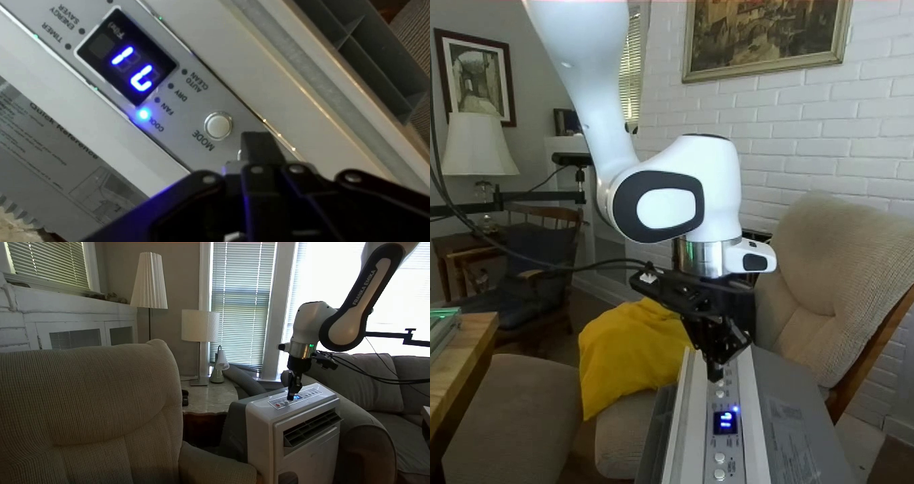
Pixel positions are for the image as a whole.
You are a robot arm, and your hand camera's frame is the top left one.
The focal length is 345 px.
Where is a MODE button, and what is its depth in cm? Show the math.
Pixel: (218, 126)
Endpoints: (204, 126), (233, 126)
Span in pixels = 233 - 204 = 29 px
Physical span ≈ 1.5 cm
Distance from the camera = focal length × physical span / span in pixels = 345 × 1.5 / 29 = 17.8 cm
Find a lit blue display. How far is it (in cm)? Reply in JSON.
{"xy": [125, 55], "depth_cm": 16.8}
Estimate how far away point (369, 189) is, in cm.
11.4
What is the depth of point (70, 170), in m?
0.221
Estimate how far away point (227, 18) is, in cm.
16.9
